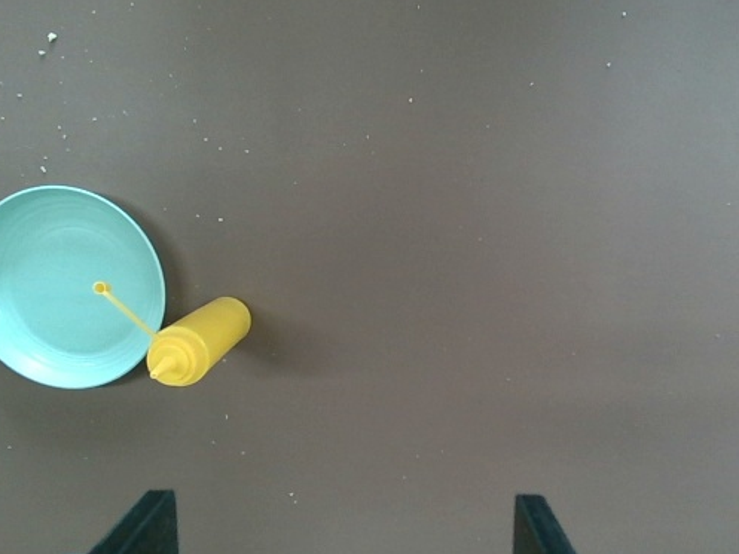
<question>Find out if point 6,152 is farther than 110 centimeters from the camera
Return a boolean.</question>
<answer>false</answer>
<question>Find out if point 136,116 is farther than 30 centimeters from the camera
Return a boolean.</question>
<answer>true</answer>
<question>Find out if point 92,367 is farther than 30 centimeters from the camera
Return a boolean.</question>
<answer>true</answer>
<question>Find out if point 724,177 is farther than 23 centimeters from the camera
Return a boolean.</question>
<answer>true</answer>
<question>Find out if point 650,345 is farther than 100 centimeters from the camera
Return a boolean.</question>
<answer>false</answer>
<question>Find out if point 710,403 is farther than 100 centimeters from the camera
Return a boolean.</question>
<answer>false</answer>
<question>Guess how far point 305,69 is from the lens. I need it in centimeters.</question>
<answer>55 centimeters</answer>
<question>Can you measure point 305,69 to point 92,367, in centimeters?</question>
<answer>36 centimeters</answer>
